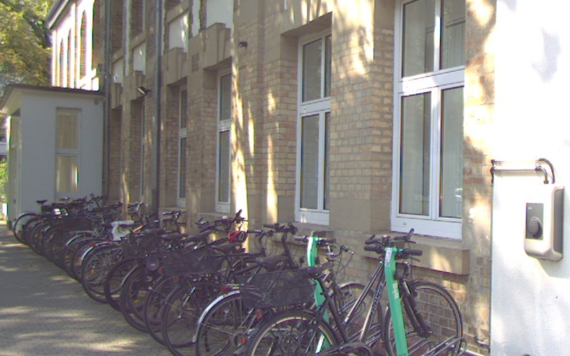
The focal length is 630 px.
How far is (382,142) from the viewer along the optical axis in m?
6.22

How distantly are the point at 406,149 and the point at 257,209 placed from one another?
266cm

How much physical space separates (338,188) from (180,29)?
6.15 m

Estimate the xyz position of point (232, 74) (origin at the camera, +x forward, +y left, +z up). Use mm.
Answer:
(9027, 729, 1405)

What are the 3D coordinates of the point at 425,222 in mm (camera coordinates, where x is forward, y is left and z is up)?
(5698, -1296, -392)

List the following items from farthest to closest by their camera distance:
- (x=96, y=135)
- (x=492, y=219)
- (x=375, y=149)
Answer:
1. (x=96, y=135)
2. (x=375, y=149)
3. (x=492, y=219)

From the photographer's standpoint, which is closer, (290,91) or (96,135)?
(290,91)

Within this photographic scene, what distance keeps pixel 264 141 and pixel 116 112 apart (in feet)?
32.1

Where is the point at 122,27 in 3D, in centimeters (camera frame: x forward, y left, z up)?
(1541, 381, 341)

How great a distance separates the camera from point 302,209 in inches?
311

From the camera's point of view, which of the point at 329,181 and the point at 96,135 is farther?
the point at 96,135

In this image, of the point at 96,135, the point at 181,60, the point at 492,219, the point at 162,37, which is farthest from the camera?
the point at 96,135

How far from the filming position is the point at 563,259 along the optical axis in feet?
12.7

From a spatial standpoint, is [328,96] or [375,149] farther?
[328,96]

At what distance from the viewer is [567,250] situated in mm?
3866

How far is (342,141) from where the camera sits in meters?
6.49

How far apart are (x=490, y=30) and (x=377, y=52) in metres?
1.78

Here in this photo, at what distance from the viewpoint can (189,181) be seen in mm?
10852

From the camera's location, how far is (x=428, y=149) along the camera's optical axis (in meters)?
5.65

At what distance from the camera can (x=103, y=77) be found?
17.0 meters

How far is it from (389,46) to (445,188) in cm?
147

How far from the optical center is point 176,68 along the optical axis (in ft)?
38.1

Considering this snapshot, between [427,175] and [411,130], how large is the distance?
88cm
